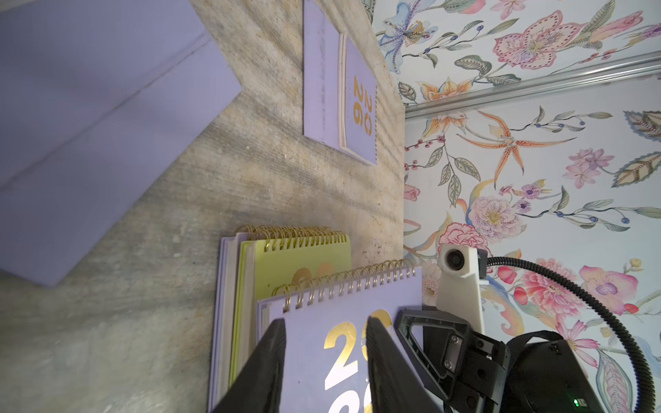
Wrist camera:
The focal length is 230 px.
Seen from the camera, of the surface at <498, 113> and the surface at <311, 135> the further one is the surface at <498, 113>.
The camera depth at the surface at <204, 38> is 15.3 cm.
Comparing the surface at <578, 114> and the surface at <102, 138>, the smaller distance from the camera belongs to the surface at <102, 138>.
The actual distance between the surface at <311, 135> and the surface at <72, 193> is close to 19.7 cm.
The surface at <199, 260> sits 14.9 cm from the camera.
The picture puts the surface at <72, 193> at a depth of 10.1 cm.
The Euclidean distance from the surface at <199, 260> to the surface at <578, 114> measures 86.8 cm.
